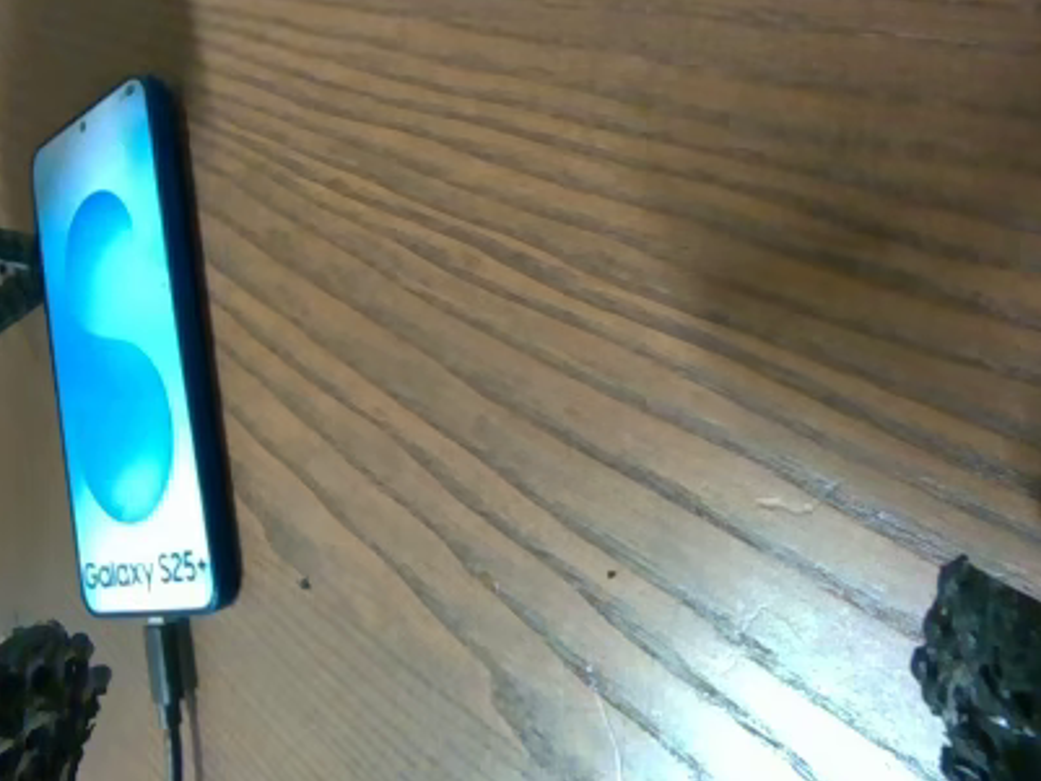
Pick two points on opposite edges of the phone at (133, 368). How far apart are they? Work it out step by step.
Real size ≈ 15.8 cm
Opposite edges: (101, 101), (164, 613)
Size in the image = √((164 − 101)² + (613 − 101)²) = 516 px
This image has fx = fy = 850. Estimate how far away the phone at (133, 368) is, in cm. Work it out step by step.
Depth = focal length × real size ÷ size in the image = 850 × 15.8 ÷ 516 = 26.0 cm
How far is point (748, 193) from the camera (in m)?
0.137
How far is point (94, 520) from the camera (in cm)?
27.0
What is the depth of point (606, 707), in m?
0.156
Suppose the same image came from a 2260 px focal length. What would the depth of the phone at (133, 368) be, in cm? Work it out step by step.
Depth = focal length × real size ÷ size in the image = 2260 × 15.8 ÷ 516 = 69.2 cm
